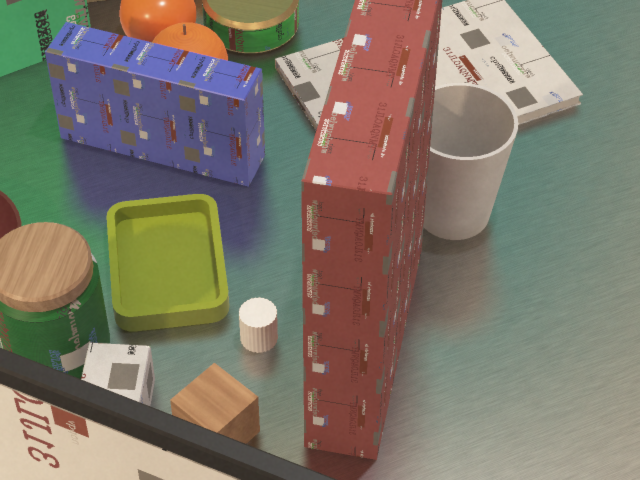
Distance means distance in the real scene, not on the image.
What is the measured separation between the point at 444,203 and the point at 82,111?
0.30m

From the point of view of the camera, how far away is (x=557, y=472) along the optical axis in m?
1.01

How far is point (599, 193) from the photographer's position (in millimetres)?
1178

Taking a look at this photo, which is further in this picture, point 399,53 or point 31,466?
point 399,53

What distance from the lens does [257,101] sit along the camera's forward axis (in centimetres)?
114.3

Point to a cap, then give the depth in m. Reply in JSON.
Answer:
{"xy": [258, 325], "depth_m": 1.052}

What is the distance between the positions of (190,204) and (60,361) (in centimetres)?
18.6

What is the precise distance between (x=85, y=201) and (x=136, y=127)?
72 millimetres

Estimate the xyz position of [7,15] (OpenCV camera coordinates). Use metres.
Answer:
(-0.260, -0.187, 1.225)

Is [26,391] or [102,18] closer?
[26,391]

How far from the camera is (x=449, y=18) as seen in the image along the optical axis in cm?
130.1

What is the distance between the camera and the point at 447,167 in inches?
42.19

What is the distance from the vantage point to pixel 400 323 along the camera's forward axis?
1.03 meters

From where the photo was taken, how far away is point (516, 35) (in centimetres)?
128.6

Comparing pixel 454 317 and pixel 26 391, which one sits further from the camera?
pixel 454 317

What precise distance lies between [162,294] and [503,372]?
0.26m

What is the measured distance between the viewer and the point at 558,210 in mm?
1166

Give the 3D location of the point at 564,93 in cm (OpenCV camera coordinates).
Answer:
(20.6, -12.3, 123.8)
